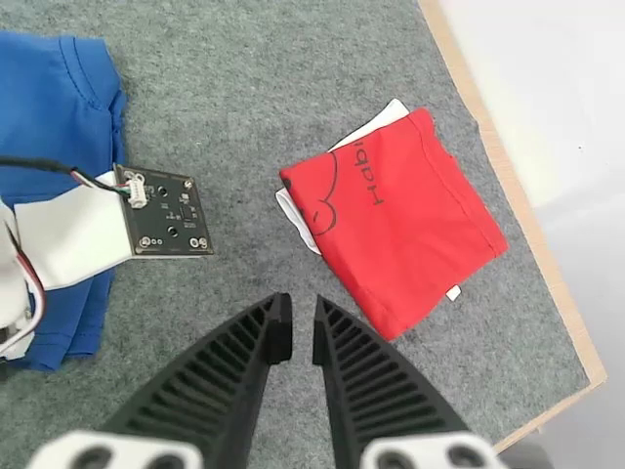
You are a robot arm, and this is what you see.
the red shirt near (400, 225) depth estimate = 34.8 cm.
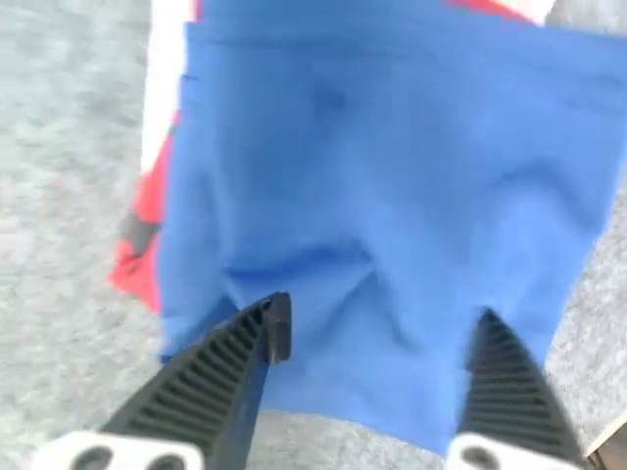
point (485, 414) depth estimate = 8.5 cm.
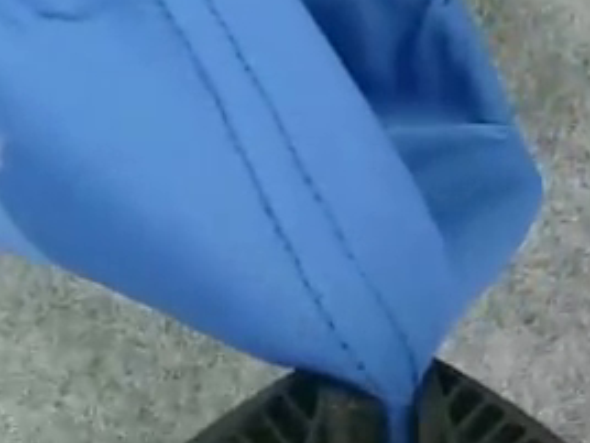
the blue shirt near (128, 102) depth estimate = 13.2 cm.
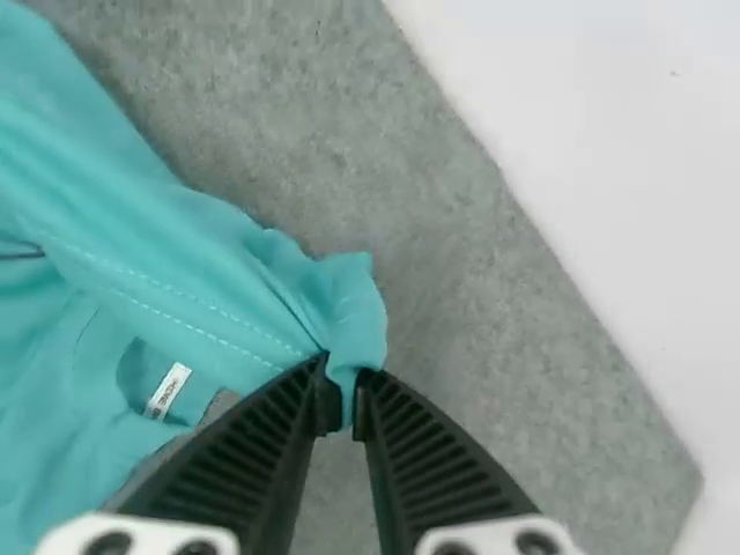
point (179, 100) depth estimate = 24.9 cm.
